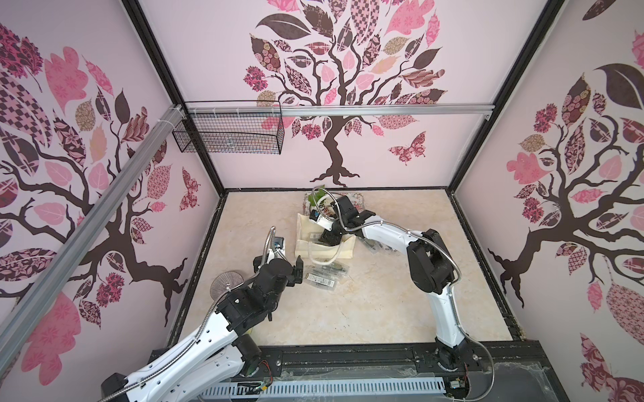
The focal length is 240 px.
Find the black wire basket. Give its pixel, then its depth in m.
(205, 130), 0.977 m
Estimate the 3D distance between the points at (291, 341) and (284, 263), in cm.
38.2
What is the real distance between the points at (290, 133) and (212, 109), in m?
0.30
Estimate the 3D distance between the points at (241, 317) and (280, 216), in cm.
66.1
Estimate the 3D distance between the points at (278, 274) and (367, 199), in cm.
77.0
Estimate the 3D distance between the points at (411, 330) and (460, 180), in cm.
77.8
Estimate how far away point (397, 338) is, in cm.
79.9
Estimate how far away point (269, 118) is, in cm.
93.8
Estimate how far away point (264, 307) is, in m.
0.54
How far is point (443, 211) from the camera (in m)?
1.15
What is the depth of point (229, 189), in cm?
125.4
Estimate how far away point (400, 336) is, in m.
0.81
